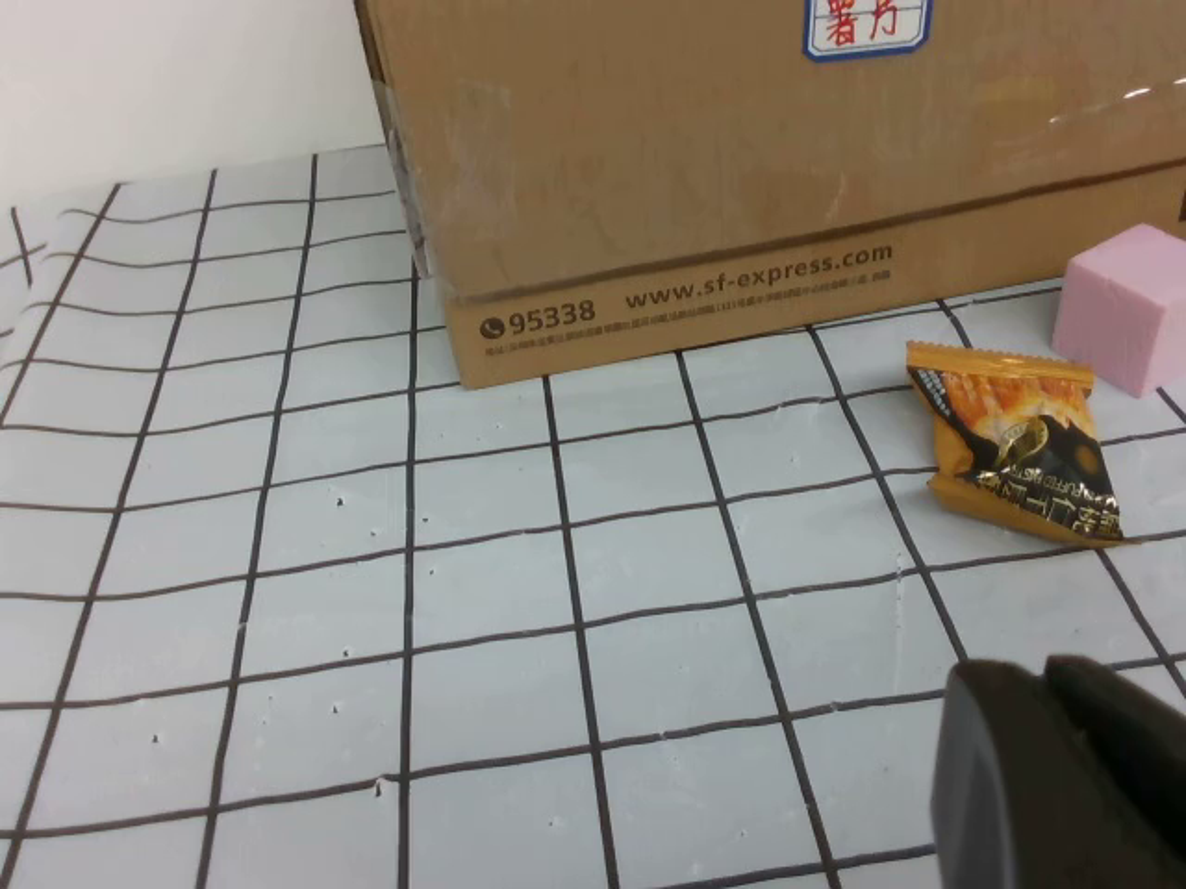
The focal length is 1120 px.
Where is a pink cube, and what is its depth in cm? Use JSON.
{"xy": [1122, 310], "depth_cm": 35.0}
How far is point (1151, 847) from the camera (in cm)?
7.8
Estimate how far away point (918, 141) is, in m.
0.360
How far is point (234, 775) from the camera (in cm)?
29.0
